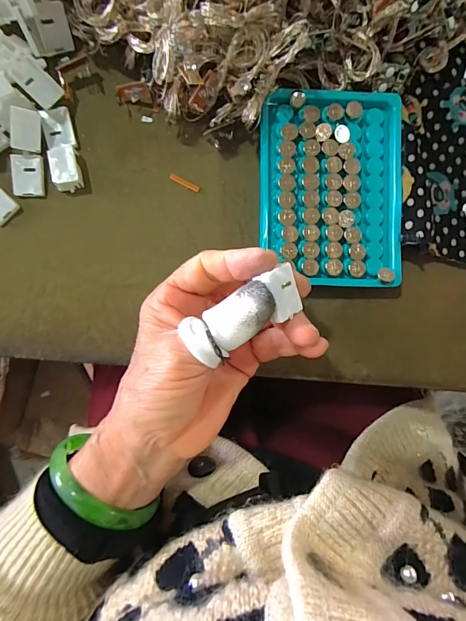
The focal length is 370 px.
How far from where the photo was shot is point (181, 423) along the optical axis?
192 millimetres

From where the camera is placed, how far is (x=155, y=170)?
0.841ft

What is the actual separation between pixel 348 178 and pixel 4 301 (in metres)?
0.243

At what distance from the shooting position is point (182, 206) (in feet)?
0.844

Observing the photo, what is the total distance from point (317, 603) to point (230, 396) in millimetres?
102

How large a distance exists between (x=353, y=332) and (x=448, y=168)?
13.8 centimetres

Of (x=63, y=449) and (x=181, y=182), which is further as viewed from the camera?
(x=181, y=182)

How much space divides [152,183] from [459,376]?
26.1 centimetres

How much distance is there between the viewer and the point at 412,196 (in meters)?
0.249

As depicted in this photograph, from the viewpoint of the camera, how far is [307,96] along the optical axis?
24.9cm

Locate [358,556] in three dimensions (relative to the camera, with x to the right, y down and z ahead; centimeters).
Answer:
(6.5, 12.9, 19.3)

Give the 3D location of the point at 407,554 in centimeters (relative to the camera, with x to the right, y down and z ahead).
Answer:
(9.4, 13.2, 19.9)

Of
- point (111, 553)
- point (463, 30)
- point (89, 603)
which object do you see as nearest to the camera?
point (111, 553)

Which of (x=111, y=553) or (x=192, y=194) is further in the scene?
(x=192, y=194)

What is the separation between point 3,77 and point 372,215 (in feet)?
0.823

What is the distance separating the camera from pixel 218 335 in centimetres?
18.0

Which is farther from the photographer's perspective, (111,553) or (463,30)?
(463,30)

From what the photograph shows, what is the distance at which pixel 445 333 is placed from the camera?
27.0 centimetres

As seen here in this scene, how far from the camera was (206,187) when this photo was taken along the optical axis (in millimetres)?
259

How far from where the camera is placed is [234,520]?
20.7 cm

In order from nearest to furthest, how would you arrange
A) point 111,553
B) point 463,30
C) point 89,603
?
1. point 111,553
2. point 89,603
3. point 463,30

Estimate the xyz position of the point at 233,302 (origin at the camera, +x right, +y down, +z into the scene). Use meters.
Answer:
(0.000, -0.004, 0.182)

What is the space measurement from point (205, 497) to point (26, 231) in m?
0.223
